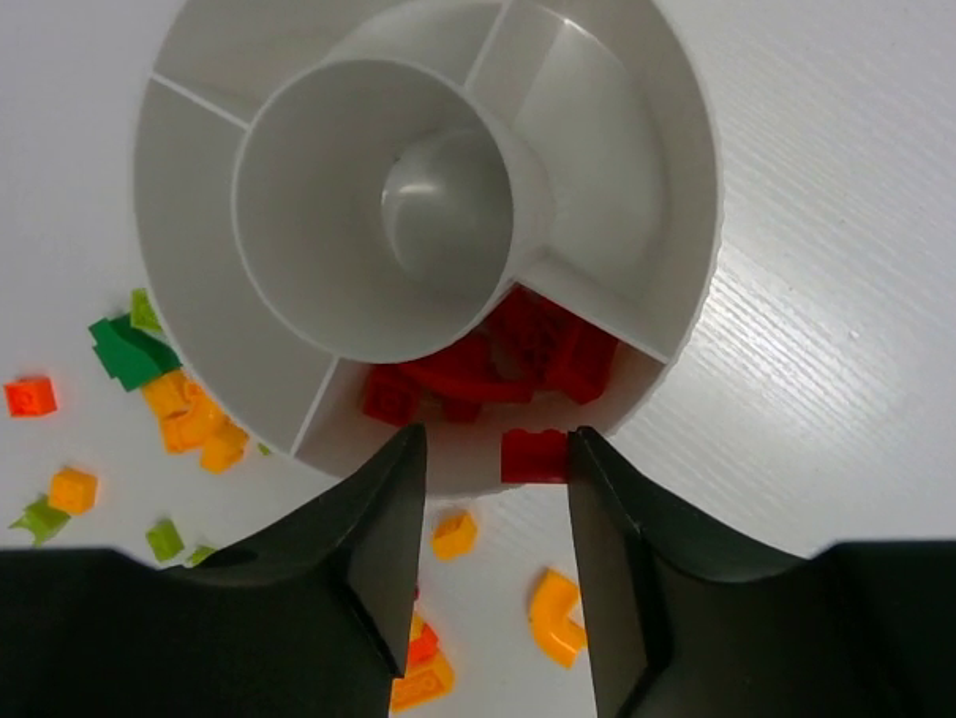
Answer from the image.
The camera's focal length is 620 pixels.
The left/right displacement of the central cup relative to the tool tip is 3.7 centimeters to the left.
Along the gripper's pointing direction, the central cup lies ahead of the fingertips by 10.0 centimeters.
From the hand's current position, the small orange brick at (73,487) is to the left.
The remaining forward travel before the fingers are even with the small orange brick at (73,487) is 5.8 centimeters.
